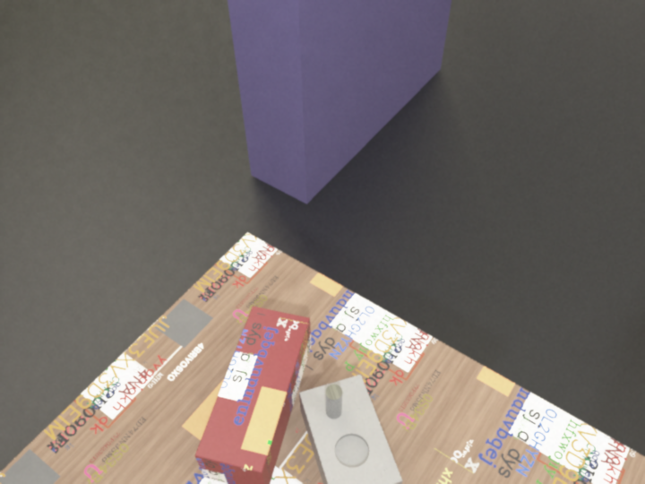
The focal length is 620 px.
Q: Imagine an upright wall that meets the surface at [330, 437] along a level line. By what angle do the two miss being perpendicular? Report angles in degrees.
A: 0
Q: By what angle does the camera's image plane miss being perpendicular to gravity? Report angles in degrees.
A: 40
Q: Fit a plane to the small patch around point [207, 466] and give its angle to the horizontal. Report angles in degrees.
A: 90
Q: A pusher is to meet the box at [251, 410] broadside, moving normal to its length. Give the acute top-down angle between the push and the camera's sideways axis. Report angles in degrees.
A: 15
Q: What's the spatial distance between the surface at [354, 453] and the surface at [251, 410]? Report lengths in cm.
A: 10.7
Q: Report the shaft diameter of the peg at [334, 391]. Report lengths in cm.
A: 1.6
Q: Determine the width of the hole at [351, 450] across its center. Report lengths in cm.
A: 3.3
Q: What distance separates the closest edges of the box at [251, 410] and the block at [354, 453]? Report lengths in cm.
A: 0.9
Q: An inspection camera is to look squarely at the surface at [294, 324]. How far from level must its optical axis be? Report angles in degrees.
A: 90
